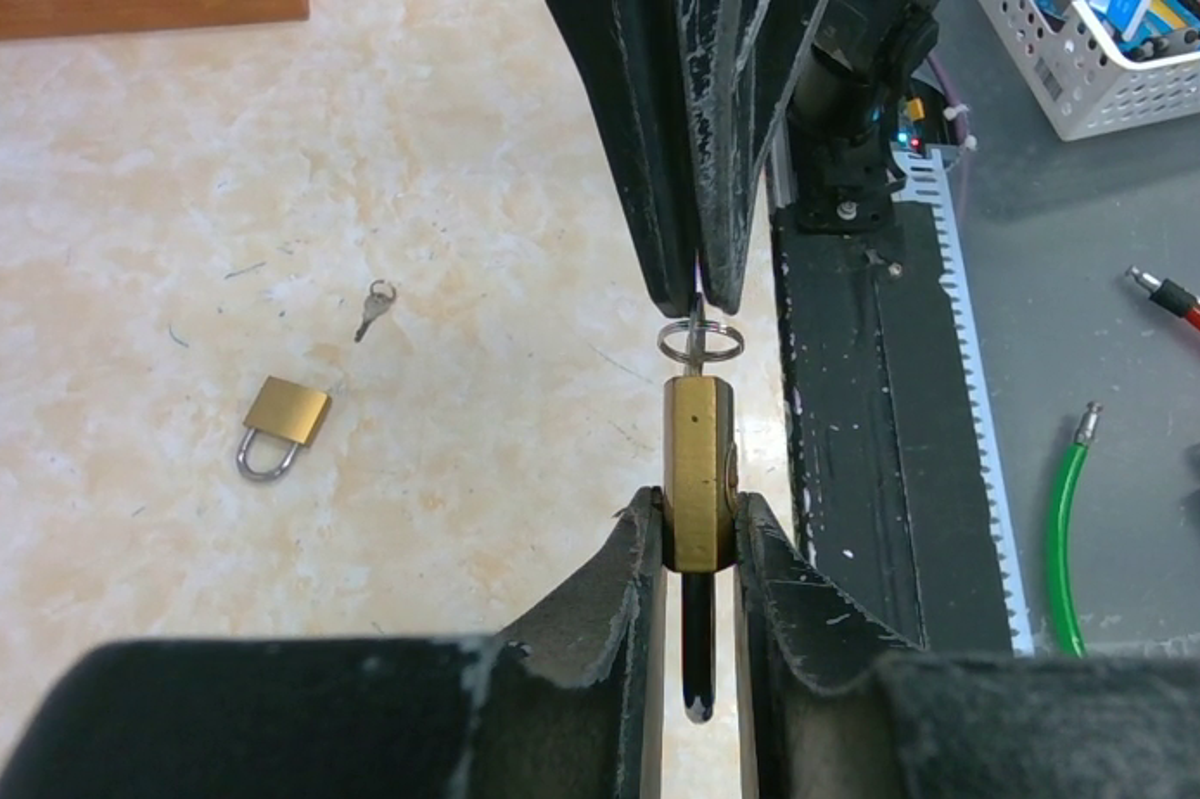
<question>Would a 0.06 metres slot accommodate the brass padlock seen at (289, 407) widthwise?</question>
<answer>Yep.</answer>
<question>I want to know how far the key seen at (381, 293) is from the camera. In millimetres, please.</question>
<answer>459 millimetres.</answer>
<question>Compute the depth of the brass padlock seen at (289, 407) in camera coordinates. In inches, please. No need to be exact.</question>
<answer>Maybe 16 inches.</answer>
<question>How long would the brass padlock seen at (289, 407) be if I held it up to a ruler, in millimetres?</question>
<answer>I'd put the brass padlock seen at (289, 407) at 57 millimetres.</answer>
